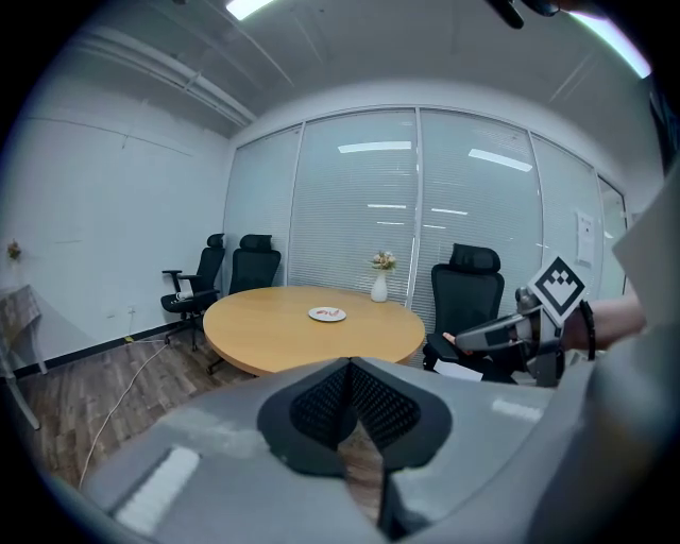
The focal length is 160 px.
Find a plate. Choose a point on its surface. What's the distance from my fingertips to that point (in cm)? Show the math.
Where the fingertips would meet: at (353, 347), depth ≈ 11.0 cm
Plate: at (327, 313), depth ≈ 65.0 cm
Ahead = object depth - fingertip depth = 65.0 - 11.0 = 54.0 cm
Right of the fingertips ≈ -6.9 cm
Down from the fingertips ≈ 11.3 cm
Distance = sqrt(ahead^2 + right^2 + down^2) = sqrt(54.0^2 + (-6.9)^2 + 11.3^2) = 55.6 cm
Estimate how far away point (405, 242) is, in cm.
109.2
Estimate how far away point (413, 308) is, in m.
1.111
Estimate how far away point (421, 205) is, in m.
1.026
